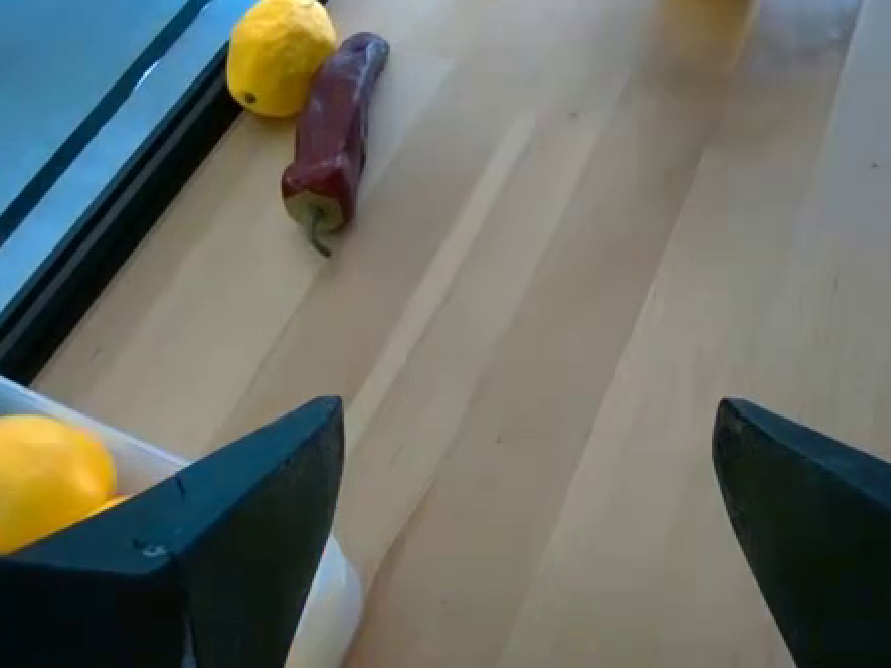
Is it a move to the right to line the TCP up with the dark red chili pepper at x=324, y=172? no
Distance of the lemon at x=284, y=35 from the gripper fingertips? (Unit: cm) Around 28.1 centimeters to the lemon at x=284, y=35.
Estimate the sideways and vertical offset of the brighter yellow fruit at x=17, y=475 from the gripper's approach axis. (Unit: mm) To line the gripper up with the brighter yellow fruit at x=17, y=475 in its own frame, it should move 166 millimeters left and 71 millimeters down.
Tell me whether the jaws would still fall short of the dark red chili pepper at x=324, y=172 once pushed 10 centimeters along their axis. yes
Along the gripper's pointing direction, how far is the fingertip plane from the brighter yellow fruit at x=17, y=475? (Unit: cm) Around 8.9 centimeters forward.
